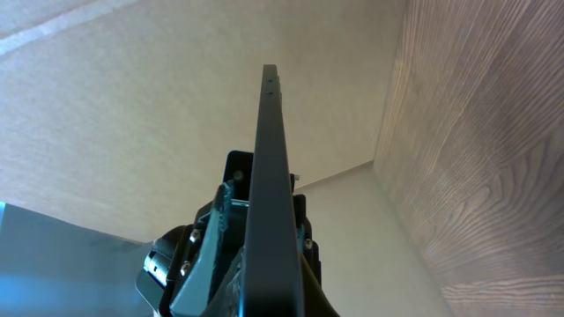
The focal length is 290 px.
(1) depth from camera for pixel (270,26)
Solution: 0.380 m
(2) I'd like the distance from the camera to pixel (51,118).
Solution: 0.401 m
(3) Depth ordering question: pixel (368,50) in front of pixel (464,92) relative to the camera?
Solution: Nope
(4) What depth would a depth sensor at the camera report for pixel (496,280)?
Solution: 0.468 m
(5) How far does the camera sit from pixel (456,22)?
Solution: 0.327 m
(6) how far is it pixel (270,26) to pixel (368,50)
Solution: 0.183 m
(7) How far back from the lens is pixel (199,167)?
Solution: 0.611 m
